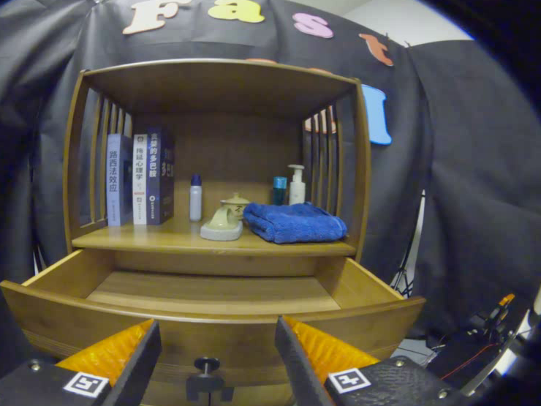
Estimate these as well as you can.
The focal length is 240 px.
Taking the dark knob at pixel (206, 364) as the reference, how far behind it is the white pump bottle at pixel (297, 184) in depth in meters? approx. 0.501 meters
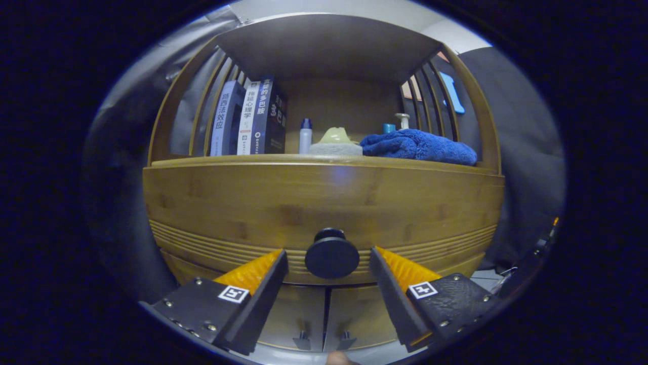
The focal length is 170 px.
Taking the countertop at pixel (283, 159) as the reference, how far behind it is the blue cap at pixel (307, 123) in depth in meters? approx. 0.251 meters
